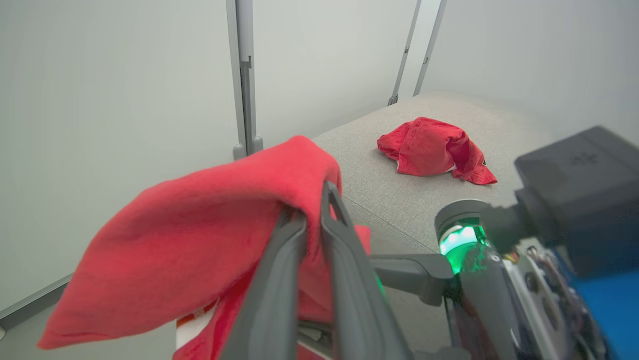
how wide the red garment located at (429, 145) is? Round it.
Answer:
roughly 10 centimeters
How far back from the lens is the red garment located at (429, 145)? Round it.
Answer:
It's 44 centimeters away.
